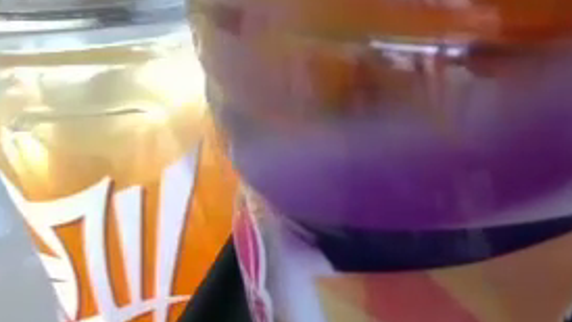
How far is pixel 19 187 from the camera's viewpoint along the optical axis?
127mm

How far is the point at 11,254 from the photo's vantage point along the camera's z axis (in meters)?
0.216

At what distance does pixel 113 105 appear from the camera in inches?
4.74

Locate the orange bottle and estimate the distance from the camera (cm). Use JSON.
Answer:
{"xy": [90, 185], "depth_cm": 12.5}

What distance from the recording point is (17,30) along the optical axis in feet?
0.395

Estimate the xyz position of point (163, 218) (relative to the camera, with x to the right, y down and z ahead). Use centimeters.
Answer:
(-2.2, 1.1, 13.0)

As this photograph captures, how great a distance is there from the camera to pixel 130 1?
11.9 cm

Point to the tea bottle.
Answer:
[520,224]

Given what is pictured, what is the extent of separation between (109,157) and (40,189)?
13 millimetres

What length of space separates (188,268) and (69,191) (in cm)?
2.6

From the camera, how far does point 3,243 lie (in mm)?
214

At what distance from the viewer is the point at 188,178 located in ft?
0.420

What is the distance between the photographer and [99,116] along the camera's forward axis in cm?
12.1

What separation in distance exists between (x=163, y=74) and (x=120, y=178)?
20 mm

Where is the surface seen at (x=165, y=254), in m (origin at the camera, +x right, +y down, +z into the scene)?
(-0.022, 0.018, 0.133)
